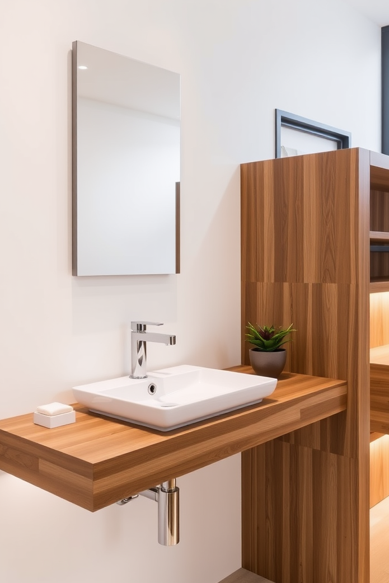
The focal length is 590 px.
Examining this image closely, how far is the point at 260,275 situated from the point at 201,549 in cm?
110

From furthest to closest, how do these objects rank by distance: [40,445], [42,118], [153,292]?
1. [153,292]
2. [42,118]
3. [40,445]

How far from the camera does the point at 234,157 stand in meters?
2.42

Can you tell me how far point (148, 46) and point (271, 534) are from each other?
1.96 meters

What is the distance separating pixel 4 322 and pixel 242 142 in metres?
1.29

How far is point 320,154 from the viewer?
2.17 metres

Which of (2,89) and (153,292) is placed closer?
(2,89)

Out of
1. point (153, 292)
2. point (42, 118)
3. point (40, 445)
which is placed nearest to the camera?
point (40, 445)

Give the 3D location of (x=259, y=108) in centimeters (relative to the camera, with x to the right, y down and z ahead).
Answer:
(28, -80, 253)

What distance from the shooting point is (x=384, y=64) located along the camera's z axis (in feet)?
11.3

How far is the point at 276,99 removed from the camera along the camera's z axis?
8.62 ft

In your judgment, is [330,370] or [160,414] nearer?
[160,414]

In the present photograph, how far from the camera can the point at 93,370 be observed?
6.30 ft

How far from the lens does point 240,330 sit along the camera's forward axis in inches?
97.3

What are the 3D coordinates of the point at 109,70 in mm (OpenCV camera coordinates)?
(-275, -720, 1878)

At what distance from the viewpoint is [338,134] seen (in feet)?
10.0

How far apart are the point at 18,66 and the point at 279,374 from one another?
1.37 meters

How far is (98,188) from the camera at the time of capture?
1874 millimetres

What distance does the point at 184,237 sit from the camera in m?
2.21

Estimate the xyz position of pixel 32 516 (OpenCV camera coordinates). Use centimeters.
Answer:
(-48, 67, 177)

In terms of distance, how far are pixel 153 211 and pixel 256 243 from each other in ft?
1.78

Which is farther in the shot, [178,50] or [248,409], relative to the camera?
[178,50]

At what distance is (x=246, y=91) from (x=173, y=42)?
443 mm
